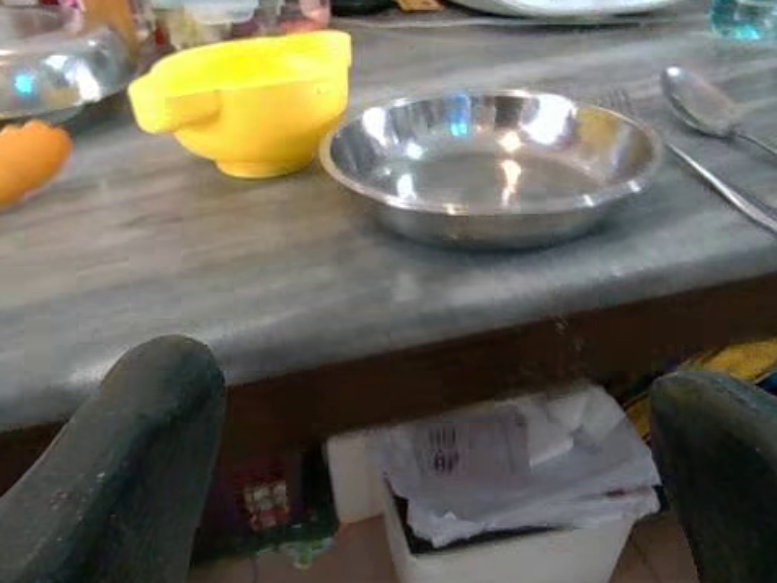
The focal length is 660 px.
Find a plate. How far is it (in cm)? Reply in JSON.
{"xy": [492, 155], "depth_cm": 34.3}
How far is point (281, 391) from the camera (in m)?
0.251
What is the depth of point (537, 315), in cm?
26.8
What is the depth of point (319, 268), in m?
0.284
